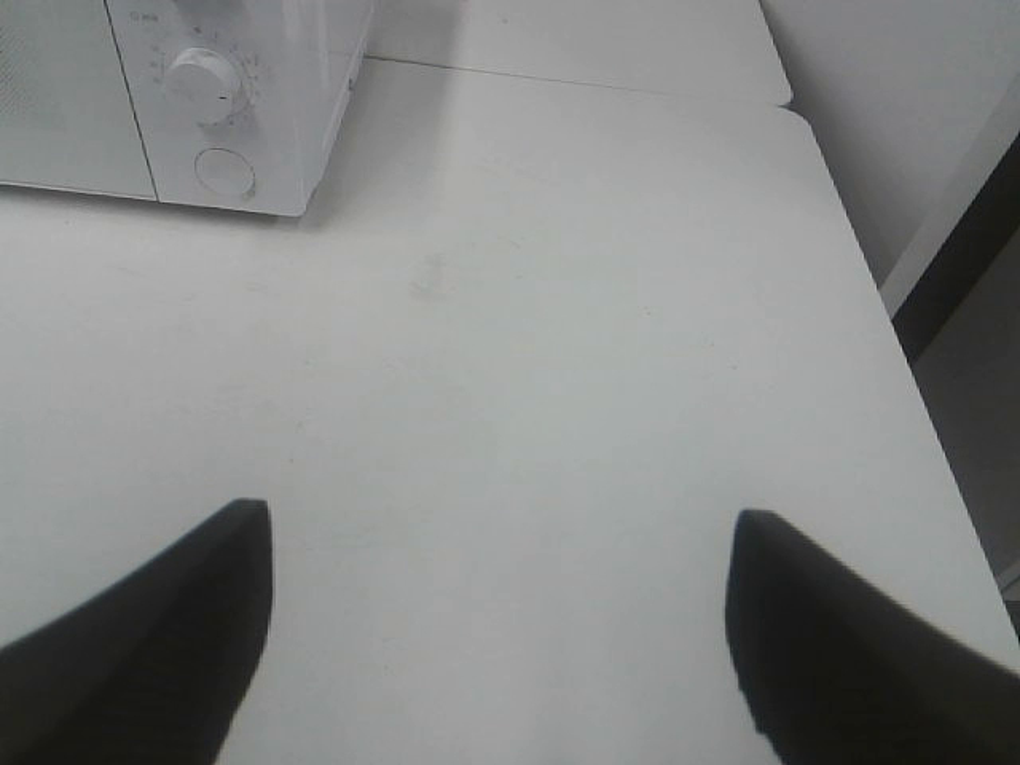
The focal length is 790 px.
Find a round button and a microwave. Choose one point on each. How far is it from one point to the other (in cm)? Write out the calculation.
Round button: at (225, 171), depth ≈ 48.5 cm
Microwave: at (179, 102), depth ≈ 43.7 cm
Offset in the image plane ≈ 2.7 cm
Depth offset = 48.5 − 43.7 = 4.8 cm
Distance = √(offset in the image plane² + depth offset²) = √(2.7² + 4.8²) = 5.5 cm
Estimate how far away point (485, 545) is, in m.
0.380
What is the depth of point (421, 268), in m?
0.508
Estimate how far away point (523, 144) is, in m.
0.612
